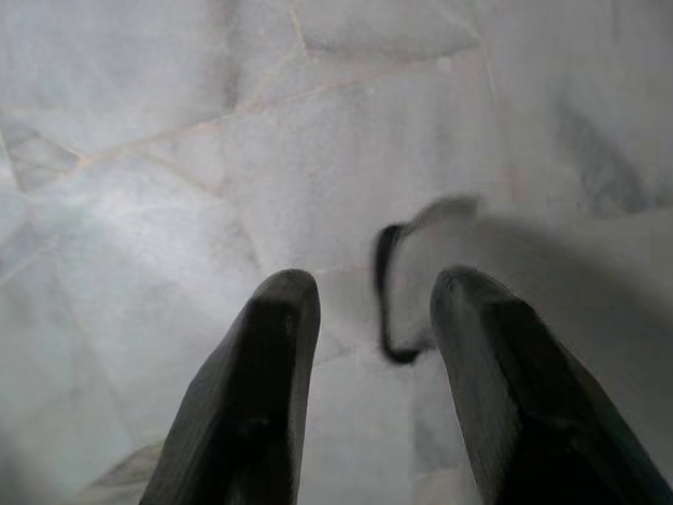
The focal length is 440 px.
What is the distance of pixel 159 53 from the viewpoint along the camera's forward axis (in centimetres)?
63.5

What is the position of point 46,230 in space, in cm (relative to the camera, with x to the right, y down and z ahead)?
(-43.4, -3.2, 65.5)

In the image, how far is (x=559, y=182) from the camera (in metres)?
0.626

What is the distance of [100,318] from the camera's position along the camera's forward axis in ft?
2.166

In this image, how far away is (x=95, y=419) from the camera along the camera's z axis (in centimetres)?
67.1

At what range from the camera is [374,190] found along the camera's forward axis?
2.077 feet

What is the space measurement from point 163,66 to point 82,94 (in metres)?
0.127

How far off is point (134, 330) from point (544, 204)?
2.088 feet

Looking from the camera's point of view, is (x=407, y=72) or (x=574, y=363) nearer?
(x=574, y=363)

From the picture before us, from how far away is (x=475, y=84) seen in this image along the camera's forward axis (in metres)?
0.621

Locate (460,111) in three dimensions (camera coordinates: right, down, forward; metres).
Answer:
(0.178, -0.203, 0.623)

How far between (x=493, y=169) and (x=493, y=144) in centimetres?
3.6

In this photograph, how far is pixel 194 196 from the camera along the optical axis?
0.643 meters

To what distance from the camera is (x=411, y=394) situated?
0.649 meters

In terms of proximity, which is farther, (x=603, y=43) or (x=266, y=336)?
(x=603, y=43)

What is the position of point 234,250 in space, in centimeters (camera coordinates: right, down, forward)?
(-15.1, -0.3, 64.6)

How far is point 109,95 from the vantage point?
64.1 centimetres

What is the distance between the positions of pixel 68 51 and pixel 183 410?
29.79 inches

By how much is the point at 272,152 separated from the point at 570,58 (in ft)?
1.471

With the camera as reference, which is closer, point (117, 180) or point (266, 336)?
point (266, 336)
